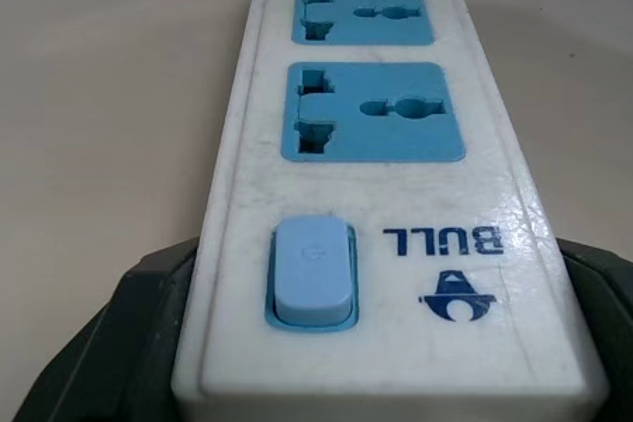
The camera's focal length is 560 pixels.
Question: From a fixed spot the same distance from both, which of the power strip or the switch would need more zoom to fill the frame?
Answer: the switch

Question: Holding which one near the lens would let the robot see less of the scene, the power strip or the switch?
Answer: the power strip

